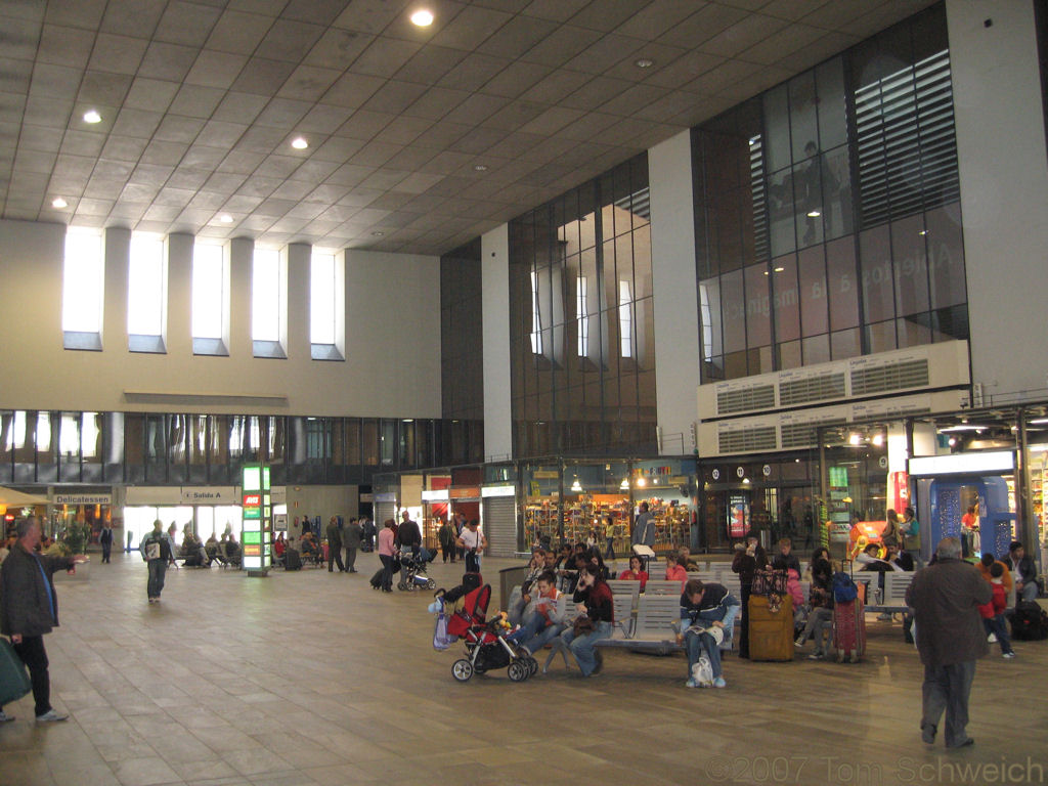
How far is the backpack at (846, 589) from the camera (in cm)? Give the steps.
Opposite edges: (843, 571), (843, 604)
True span: about 34.2 cm
Apparent span = 604 - 571 = 33 px
Focal length: about 1020 px
Depth = focal length * true span / apparent span = 1020 * 34.2 / 33 = 1057.1 cm
